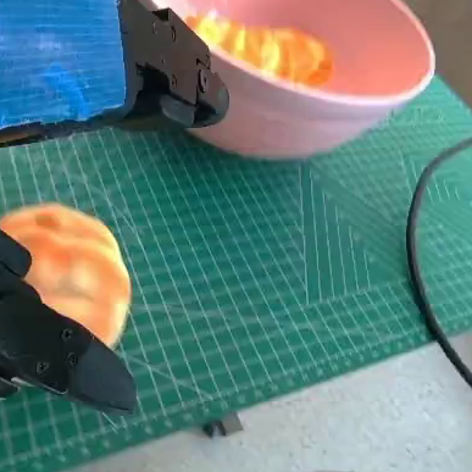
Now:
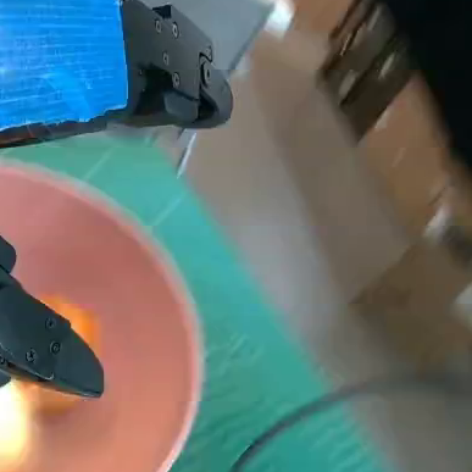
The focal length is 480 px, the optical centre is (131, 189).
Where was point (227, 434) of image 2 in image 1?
[423, 161]
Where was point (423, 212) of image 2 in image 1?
out of view
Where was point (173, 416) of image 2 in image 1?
[415, 77]
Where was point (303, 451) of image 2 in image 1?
out of view
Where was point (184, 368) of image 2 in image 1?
[417, 56]
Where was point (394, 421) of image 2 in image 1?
out of view
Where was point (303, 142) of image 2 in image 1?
[437, 30]
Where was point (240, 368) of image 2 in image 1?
[429, 124]
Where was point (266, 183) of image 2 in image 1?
hidden
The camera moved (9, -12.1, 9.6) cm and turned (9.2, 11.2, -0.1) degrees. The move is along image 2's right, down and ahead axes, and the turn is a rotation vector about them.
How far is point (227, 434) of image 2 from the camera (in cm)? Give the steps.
Match in image 1: (423, 161)
Lens distortion: small
With the camera's turn undone = (423, 161) rotated by (-9.2, -11.2, 0.1) degrees = (307, 238)
Shift in y = 238 - 434 = -196 px
Pixels from centre = 238 - 189 = 49 px
Depth = (focal length * move down - pixels from centre * move ahead) / shift = (480 * (-12.1) - 49 * 9.6) / (-196) = (-5808 - 470.4) / (-196) = -6278.4 / (-196) = 32.0 cm
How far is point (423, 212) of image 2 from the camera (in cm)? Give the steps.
Match in image 1: out of view, so can't triangulate
Depth ≈ 213.5 cm
